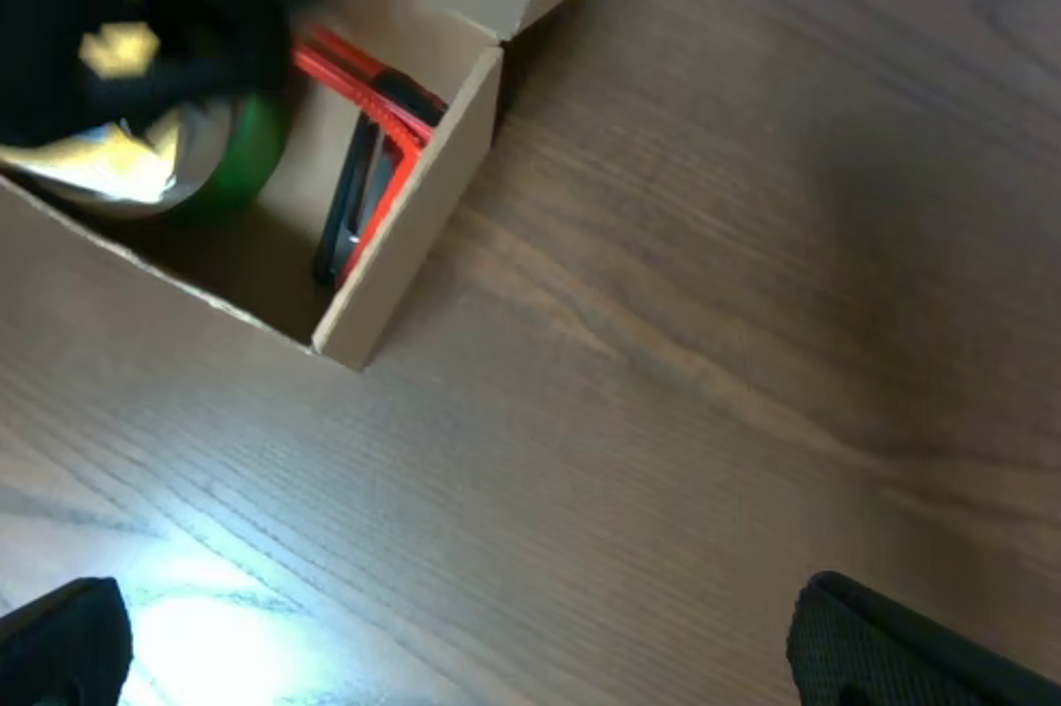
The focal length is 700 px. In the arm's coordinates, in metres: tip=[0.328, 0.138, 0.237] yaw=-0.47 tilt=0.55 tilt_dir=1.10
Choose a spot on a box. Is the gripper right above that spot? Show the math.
Box: pixel (434, 31)
Where the gripper would land: (457, 505)
Gap right in the image ≈ -0.010 m
Gap up in the image ≈ 0.186 m
Image right, in the arm's axes = (cos(yaw), sin(yaw)) = (cos(-0.47), sin(-0.47)) = (0.892, -0.453)
Image up, in the arm's axes = (-sin(yaw), cos(yaw)) = (0.453, 0.892)
Move = gap right × image right + gap up × image up = -0.010 × (0.892, -0.453) + 0.186 × (0.453, 0.892) = (0.075, 0.170) m
Goal = tip + move = (0.328, 0.138) + (0.075, 0.170) = (0.403, 0.308) m
Length of the move = √(0.075² + 0.170²) = 0.186 m
Lined up (within 0.02 m)? 0.186 ≥ 0.02, so no
